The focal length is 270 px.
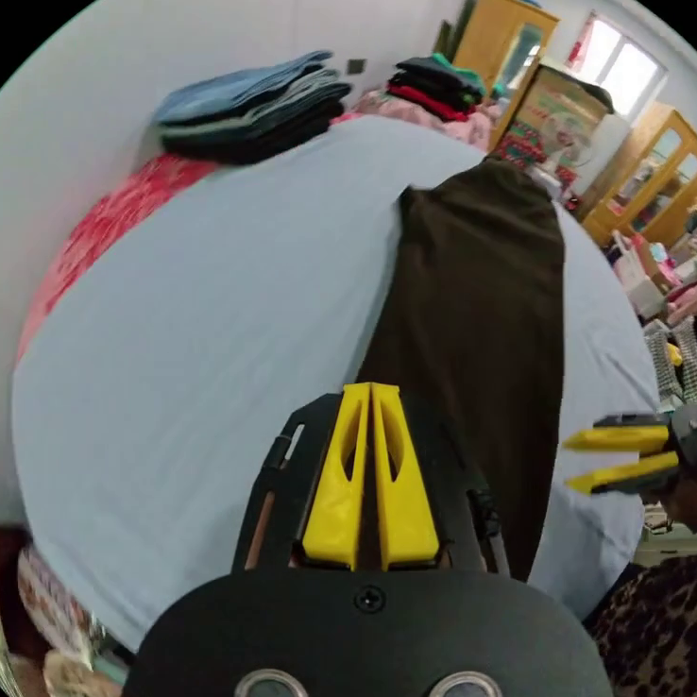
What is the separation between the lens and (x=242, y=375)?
259 mm

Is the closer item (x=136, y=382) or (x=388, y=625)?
(x=388, y=625)

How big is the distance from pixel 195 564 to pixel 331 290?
326 mm

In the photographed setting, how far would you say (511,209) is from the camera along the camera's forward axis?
0.424 metres

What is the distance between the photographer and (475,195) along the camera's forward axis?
424 mm

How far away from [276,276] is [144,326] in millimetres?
175

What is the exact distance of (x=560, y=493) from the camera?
0.220 m

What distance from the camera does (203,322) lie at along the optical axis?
0.282 metres

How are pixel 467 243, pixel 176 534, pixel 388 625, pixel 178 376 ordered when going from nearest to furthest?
1. pixel 388 625
2. pixel 176 534
3. pixel 178 376
4. pixel 467 243

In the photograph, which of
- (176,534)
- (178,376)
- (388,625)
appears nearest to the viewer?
(388,625)

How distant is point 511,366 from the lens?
0.287 m

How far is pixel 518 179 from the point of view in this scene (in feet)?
1.469

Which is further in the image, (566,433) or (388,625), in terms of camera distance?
(566,433)

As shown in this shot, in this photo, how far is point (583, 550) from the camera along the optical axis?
185 millimetres

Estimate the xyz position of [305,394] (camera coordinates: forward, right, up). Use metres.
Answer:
(0.257, -0.042, -0.044)

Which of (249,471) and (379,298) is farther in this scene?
(379,298)

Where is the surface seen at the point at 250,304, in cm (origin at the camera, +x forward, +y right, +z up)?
(29.8, -11.3, 5.3)

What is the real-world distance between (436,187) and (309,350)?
37.7cm

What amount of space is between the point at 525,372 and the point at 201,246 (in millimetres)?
463

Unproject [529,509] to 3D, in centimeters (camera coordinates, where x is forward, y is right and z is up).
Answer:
(20.6, 19.4, -16.6)

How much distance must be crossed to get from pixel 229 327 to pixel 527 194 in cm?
61.1

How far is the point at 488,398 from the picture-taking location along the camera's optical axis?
0.870 feet

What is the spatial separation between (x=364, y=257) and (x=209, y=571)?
0.397 meters
